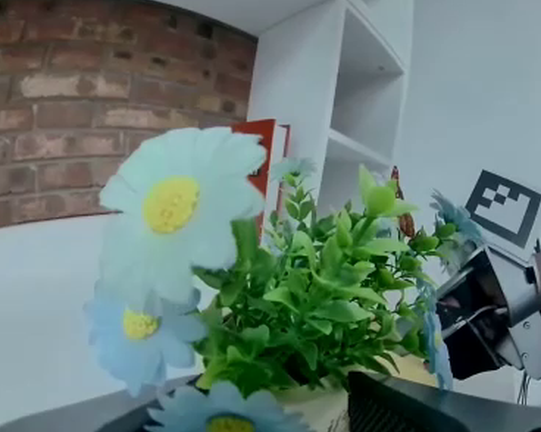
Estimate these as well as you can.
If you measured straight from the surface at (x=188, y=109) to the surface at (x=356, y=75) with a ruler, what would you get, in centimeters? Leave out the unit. 44.5
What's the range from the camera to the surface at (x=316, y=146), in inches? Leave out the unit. 14.1
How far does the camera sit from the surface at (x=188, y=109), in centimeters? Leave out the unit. 50.7
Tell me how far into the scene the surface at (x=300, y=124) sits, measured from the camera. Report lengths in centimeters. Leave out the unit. 38.6
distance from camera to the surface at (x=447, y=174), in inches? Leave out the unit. 17.0
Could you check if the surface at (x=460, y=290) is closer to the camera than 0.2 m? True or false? true
